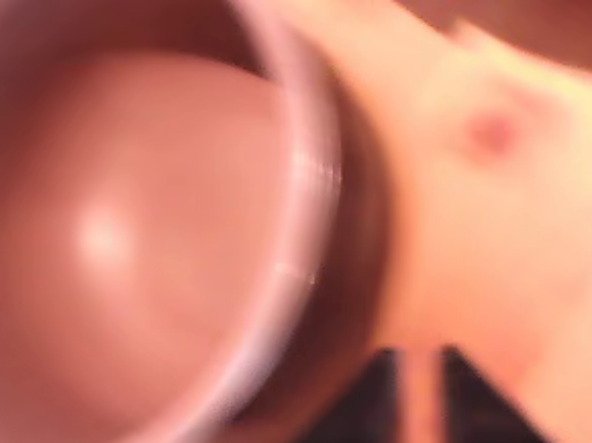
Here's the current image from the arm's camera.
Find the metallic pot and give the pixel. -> 78,205
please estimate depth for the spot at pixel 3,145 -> around 14.4 inches
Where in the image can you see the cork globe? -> can't see any cork globe
